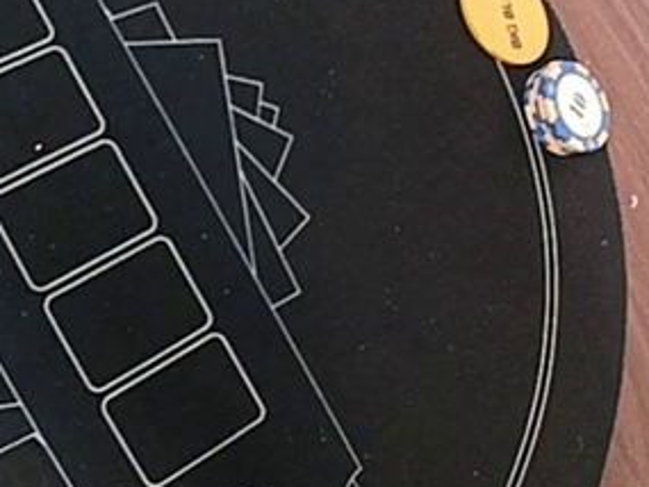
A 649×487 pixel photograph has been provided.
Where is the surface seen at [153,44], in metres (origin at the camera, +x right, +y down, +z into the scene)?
(-0.057, -0.067, 0.250)

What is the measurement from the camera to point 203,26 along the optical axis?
0.26 metres

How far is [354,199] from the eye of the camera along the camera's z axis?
278mm

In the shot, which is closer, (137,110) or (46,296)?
(46,296)

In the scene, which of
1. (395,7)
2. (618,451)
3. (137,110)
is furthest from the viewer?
(618,451)

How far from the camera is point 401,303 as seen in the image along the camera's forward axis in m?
0.28

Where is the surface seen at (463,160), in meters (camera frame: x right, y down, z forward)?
(0.056, -0.032, 0.305)

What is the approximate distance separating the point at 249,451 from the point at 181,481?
0.98 inches

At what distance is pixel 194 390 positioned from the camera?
0.785ft

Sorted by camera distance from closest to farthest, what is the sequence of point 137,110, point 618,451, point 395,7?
point 137,110 → point 395,7 → point 618,451

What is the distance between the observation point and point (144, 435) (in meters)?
0.23

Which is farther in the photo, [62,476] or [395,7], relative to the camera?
[395,7]

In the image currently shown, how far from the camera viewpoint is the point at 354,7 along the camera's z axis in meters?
0.29

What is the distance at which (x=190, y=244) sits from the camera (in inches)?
9.68

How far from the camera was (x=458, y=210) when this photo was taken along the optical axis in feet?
0.98

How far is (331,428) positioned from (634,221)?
18.8 cm

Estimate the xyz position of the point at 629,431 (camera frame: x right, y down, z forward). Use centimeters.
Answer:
(14.3, 8.6, 33.4)

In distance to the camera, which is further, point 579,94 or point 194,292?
point 579,94

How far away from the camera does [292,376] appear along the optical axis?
0.840 feet

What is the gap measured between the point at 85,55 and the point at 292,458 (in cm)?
15.0

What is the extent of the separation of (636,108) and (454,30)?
12.0 centimetres

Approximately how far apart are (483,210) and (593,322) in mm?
76

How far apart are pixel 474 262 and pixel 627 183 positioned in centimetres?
11.1
